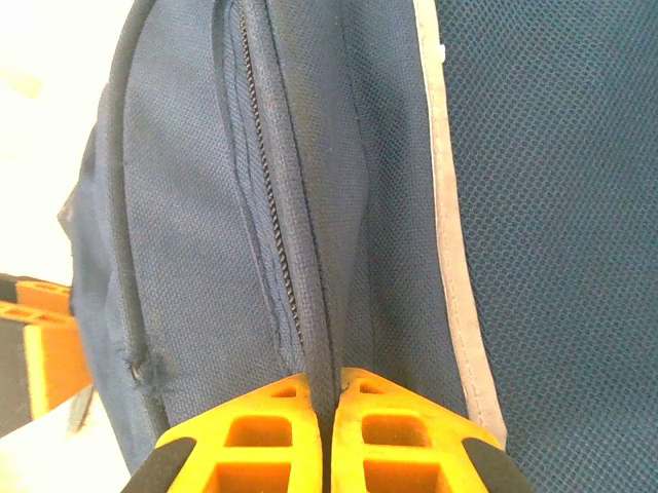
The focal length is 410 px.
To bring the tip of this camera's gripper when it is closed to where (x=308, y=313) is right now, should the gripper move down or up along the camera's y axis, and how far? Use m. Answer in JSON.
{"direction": "up", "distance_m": 0.021}

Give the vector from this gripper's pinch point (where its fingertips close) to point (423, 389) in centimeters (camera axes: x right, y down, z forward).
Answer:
(2.5, 0.5, 1.3)

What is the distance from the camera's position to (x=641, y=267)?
107 mm

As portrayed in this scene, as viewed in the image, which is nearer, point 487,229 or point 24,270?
point 487,229

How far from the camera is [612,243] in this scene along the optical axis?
0.349 feet

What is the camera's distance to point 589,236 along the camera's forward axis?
0.346 ft

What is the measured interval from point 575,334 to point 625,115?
61mm

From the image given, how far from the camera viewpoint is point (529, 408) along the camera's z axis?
0.331ft

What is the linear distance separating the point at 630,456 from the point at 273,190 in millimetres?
109

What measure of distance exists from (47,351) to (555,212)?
0.178 metres

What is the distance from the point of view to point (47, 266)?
1.657 feet

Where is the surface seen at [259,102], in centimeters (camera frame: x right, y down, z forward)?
(-1.2, -2.6, 7.3)

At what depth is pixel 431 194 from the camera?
10.3 centimetres

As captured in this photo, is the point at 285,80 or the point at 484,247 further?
the point at 484,247

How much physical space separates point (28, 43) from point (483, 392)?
0.801 metres

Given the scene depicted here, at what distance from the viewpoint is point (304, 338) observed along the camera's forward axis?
2.90 inches

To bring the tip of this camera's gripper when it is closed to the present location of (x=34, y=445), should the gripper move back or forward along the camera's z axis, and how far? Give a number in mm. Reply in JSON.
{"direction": "forward", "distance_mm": 356}

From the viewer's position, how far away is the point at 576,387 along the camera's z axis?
102 mm

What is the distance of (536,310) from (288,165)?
0.074m

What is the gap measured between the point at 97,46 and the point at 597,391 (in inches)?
26.26

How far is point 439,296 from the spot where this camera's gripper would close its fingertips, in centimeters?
3.6

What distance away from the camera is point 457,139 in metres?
0.103

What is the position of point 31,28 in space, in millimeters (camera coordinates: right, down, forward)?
(-454, -332, 619)

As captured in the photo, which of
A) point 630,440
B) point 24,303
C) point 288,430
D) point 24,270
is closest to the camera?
point 288,430

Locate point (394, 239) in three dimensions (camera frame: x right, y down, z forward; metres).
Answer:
(0.018, -0.001, 0.109)

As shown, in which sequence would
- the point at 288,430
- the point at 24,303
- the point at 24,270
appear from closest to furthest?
1. the point at 288,430
2. the point at 24,303
3. the point at 24,270
